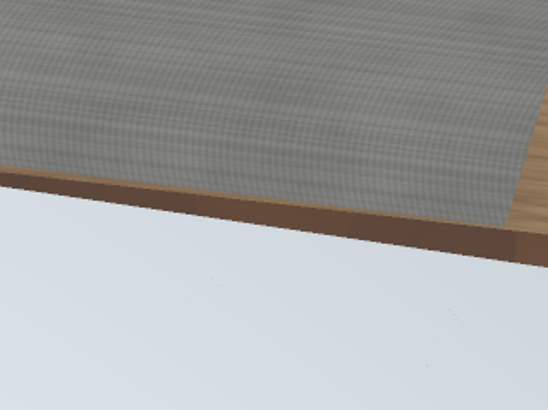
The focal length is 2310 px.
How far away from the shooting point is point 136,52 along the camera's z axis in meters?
1.051

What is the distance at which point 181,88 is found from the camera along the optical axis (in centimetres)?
106.6

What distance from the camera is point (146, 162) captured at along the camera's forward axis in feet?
3.612

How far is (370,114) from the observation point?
107.3cm

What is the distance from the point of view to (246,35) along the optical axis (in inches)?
41.01

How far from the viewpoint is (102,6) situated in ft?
3.387

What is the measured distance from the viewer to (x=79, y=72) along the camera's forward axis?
1.062 m

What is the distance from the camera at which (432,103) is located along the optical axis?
3.502 ft

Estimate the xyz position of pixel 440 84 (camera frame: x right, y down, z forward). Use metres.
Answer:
(0.076, -0.055, 1.059)

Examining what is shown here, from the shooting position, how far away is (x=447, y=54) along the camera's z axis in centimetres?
104.5

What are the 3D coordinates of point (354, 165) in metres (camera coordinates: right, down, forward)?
(0.038, -0.019, 1.097)
